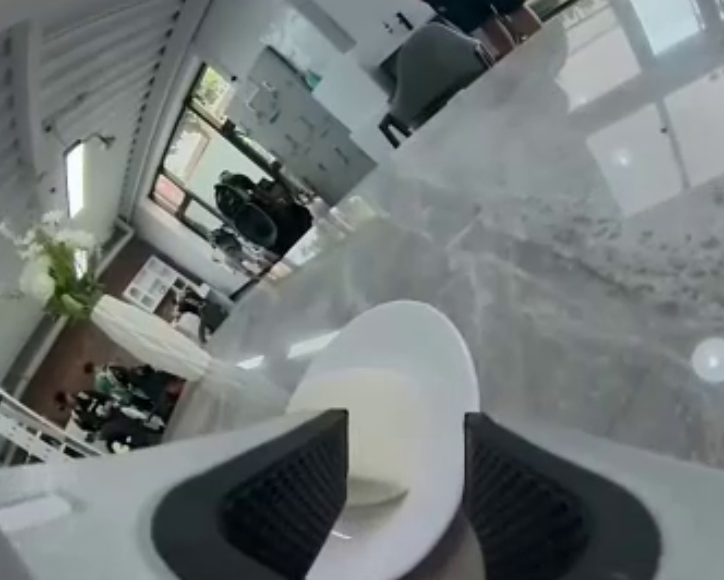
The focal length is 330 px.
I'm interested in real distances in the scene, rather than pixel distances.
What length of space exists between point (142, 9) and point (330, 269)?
333.0cm

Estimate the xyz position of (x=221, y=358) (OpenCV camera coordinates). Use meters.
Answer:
(-0.228, 0.113, 0.523)

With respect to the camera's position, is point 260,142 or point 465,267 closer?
point 465,267

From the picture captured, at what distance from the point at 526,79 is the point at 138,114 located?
4786mm

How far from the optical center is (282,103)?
8.747 feet

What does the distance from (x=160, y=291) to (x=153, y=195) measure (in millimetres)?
1634

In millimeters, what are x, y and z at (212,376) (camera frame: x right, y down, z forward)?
(-239, 139, 512)

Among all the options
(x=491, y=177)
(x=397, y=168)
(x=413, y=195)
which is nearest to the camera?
(x=491, y=177)

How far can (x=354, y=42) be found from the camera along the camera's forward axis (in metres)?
2.40

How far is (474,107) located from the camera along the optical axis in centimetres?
31.4

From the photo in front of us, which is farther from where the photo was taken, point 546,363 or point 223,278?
point 223,278

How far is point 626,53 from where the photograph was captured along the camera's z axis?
0.517 feet

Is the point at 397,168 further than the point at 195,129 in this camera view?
No

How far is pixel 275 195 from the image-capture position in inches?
152.15

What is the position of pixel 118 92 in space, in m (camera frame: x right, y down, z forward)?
(-2.565, -1.927, 2.683)

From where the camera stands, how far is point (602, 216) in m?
0.13

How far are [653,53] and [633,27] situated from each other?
0.06 meters

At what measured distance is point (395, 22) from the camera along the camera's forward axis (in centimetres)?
217.0

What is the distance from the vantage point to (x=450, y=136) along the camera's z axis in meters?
0.32

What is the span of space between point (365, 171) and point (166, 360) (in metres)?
2.79

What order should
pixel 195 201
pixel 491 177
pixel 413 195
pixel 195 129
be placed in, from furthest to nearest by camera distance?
pixel 195 201 > pixel 195 129 > pixel 413 195 > pixel 491 177

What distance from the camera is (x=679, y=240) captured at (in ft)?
0.30

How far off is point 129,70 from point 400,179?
149.77 inches
